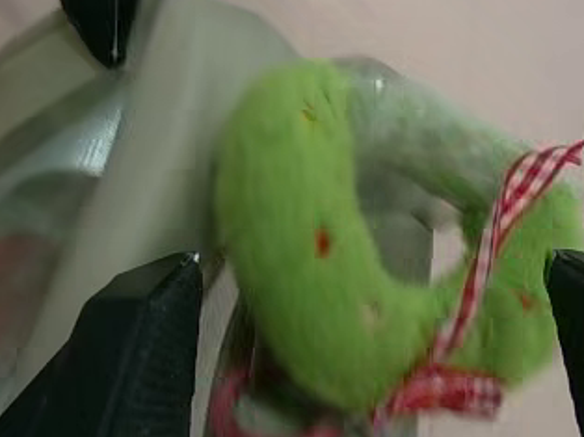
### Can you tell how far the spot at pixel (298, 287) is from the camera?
Approximately 0.111 m.

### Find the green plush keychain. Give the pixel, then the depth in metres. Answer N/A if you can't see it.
(361, 257), 0.114 m

